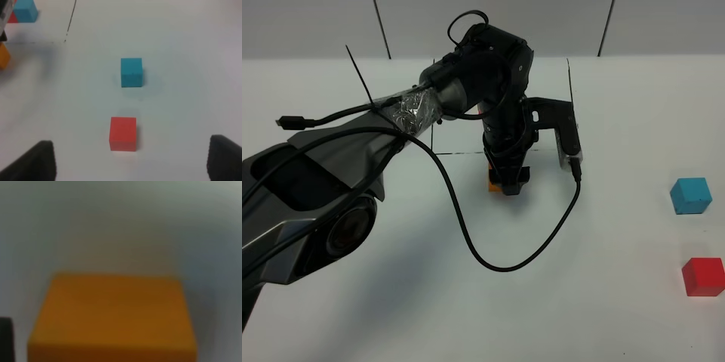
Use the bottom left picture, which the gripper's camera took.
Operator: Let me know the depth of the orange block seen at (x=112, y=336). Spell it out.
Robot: Ten centimetres.
